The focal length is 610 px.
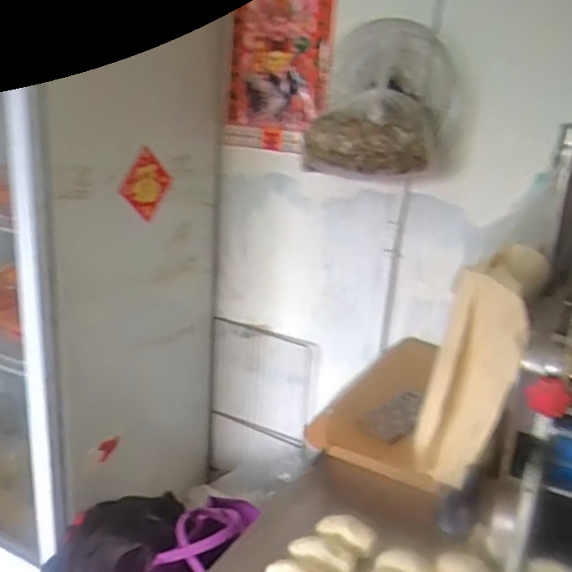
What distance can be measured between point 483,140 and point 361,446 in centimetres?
58.9

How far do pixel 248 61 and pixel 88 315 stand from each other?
0.664m

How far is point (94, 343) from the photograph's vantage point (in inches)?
48.62

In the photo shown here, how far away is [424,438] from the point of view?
0.827 m

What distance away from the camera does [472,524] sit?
85.8 centimetres

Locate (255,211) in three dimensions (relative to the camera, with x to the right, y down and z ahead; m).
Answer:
(-0.074, -0.179, 1.467)

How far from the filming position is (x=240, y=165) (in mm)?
1446

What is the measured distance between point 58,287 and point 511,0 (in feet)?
3.068

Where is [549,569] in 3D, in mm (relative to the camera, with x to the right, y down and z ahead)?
(344, 369, 790)

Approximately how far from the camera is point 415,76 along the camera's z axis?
3.839 ft

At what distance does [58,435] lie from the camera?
3.951 feet

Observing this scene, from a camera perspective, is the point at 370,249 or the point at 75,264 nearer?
the point at 75,264

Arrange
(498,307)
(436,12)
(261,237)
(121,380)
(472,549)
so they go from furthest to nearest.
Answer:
(261,237) > (121,380) > (436,12) > (472,549) > (498,307)

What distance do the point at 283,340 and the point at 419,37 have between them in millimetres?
761

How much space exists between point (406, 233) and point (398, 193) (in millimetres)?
93

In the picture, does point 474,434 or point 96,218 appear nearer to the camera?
point 474,434

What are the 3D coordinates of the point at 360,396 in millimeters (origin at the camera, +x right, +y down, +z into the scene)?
(132, 195, 1066)

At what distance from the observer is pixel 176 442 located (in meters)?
1.557

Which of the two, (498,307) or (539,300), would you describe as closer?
(498,307)

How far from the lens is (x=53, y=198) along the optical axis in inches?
42.22

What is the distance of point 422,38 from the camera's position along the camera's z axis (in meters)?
1.149

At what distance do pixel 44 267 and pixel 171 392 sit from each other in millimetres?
546

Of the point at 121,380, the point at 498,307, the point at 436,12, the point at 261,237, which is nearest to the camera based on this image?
the point at 498,307
